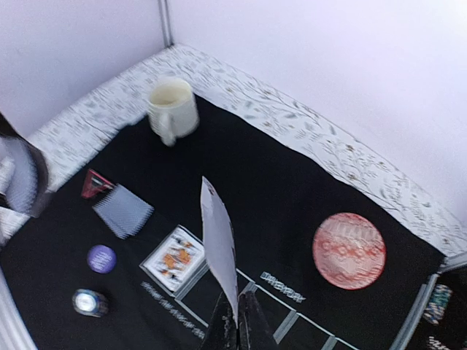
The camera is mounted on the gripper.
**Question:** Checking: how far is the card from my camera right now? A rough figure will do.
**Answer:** I'd say 9 centimeters.

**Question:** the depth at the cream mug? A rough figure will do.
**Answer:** It's about 44 centimeters away.

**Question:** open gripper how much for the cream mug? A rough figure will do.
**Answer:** Roughly 10 centimeters.

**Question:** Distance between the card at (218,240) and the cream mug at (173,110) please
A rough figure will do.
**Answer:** Around 38 centimeters, point to point.

